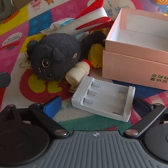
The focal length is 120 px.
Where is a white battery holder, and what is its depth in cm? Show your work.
Location: (104, 99)
Endpoints: (74, 91), (132, 105)
Span in pixels = √((132 − 74)² + (105 − 91)²) = 60 px
True span ≈ 7.4 cm
Distance from the camera = focal length × true span / span in pixels = 120 × 7.4 / 60 = 14.8 cm
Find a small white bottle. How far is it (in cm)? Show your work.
Location: (77, 72)
Endpoints: (69, 83), (88, 60)
Span in pixels = √((88 − 69)² + (83 − 60)²) = 30 px
True span ≈ 4.7 cm
Distance from the camera = focal length × true span / span in pixels = 120 × 4.7 / 30 = 18.8 cm
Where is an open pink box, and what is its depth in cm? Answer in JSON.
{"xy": [161, 71], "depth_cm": 14.6}
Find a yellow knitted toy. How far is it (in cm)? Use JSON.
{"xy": [95, 53], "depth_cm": 19.8}
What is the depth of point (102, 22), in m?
0.19
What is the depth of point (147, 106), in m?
0.10
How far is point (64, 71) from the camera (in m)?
0.17
